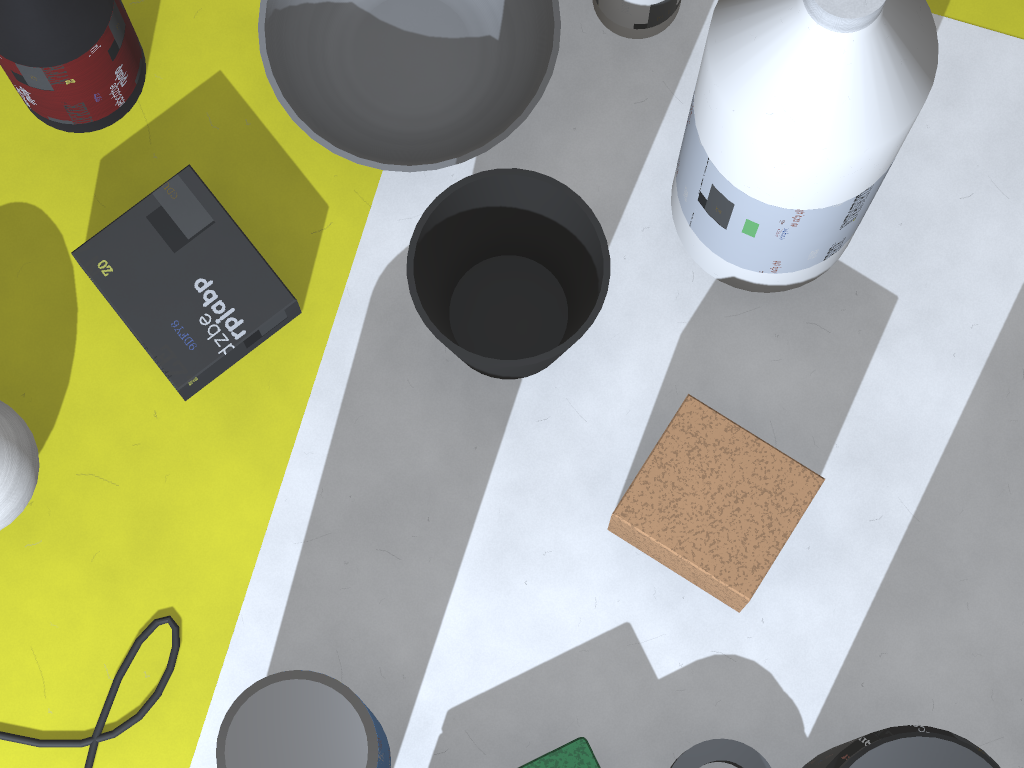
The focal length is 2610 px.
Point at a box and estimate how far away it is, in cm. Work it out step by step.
Pixel: (714, 503)
Edges: (646, 460), (783, 546)
Span in the image = √((783 − 646)² + (546 − 460)²) = 162 px
True span ≈ 7.1 cm
Depth = focal length × true span / span in the image = 2610 × 7.1 / 162 = 114.4 cm
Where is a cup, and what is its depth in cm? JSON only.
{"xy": [508, 270], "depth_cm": 121.2}
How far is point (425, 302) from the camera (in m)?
1.134
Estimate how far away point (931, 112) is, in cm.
123.1
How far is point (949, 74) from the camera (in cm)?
123.4
